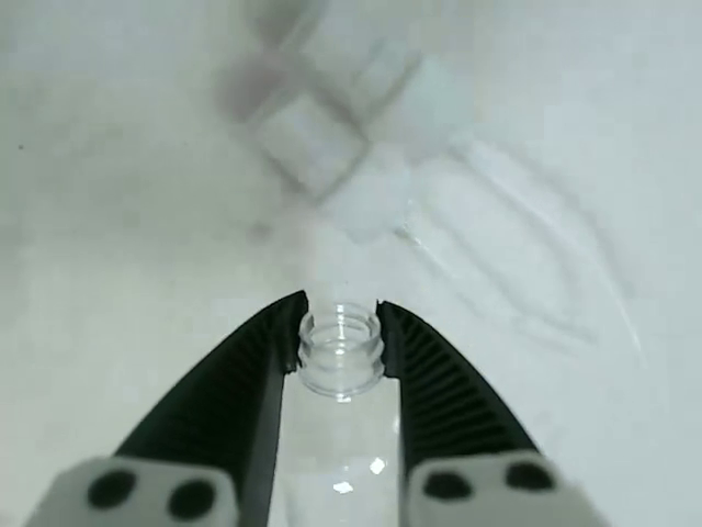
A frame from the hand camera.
Input: How far away from the viewer does the spot at pixel (632, 278) sit?
1) 0.09 metres
2) 0.16 metres
Output: 2
Input: Which is closer to where the photo was taken from, the spot at pixel (440, 394) or the spot at pixel (548, 379)?
1) the spot at pixel (548, 379)
2) the spot at pixel (440, 394)
Output: 2
Input: How far is it from the spot at pixel (38, 110) over to the spot at pixel (632, 278)?
1) 0.18 metres
2) 0.10 metres
3) 0.03 metres
4) 0.06 metres
Output: 1
Input: How far does the spot at pixel (148, 312) lie from the point of view of this shot?
1) 0.07 metres
2) 0.32 metres
3) 0.15 metres
4) 0.04 metres
Output: 3
Input: the depth at the spot at pixel (145, 191)?
1) 0.28 metres
2) 0.14 metres
3) 0.07 metres
Output: 2
